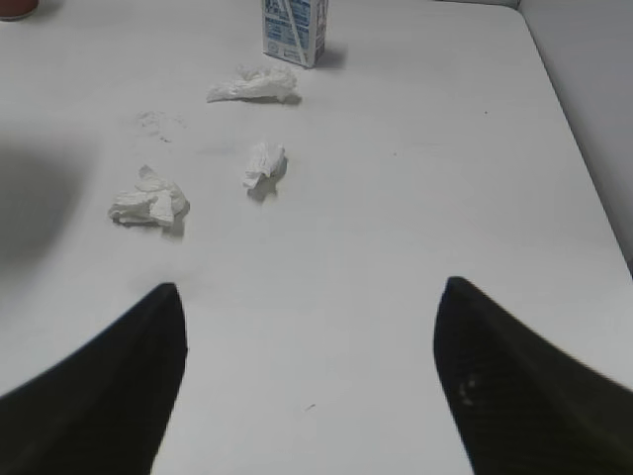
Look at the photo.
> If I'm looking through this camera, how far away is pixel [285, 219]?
Approx. 0.419 metres.
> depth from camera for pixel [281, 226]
Approx. 0.415 metres.
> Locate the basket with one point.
I don't see any basket in this image.
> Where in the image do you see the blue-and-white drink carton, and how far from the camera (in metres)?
[294, 27], 0.515 metres
